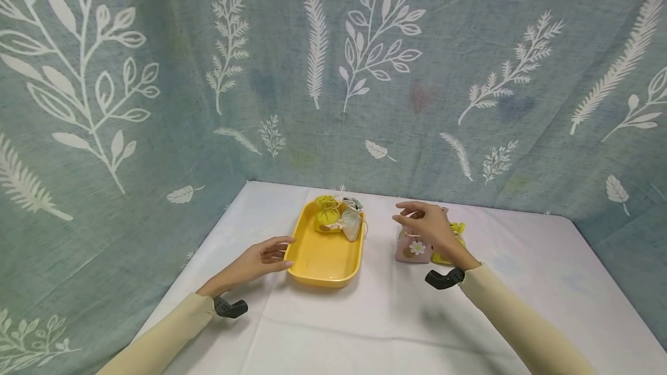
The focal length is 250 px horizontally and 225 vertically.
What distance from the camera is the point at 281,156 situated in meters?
0.759

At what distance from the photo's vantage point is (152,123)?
0.415m

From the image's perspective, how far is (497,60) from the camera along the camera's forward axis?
1.752ft

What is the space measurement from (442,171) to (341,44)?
447 millimetres

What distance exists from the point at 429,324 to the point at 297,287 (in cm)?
28.5

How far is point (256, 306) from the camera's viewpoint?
518 mm

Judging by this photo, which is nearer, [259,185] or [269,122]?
[269,122]

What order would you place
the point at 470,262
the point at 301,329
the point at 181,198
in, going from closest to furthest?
1. the point at 470,262
2. the point at 301,329
3. the point at 181,198

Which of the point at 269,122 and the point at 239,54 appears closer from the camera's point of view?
the point at 239,54

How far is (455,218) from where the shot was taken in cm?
74.6

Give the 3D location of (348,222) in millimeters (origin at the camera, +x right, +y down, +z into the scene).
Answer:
(7, 101, 635)

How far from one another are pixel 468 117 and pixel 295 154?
476 mm

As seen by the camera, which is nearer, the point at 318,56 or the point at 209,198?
the point at 318,56

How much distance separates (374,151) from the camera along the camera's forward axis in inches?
27.96

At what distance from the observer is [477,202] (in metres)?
0.763

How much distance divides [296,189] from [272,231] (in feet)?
0.613

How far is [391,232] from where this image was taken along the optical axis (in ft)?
2.276

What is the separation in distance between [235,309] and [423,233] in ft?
1.243

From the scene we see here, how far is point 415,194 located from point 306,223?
0.351 metres

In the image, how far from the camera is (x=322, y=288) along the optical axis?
556 millimetres

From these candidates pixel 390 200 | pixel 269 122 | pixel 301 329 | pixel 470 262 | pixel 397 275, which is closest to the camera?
pixel 470 262

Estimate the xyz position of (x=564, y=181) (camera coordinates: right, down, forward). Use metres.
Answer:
(0.586, -0.015, 0.675)

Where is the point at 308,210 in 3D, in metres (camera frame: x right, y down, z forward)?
(-0.096, 0.069, 0.651)
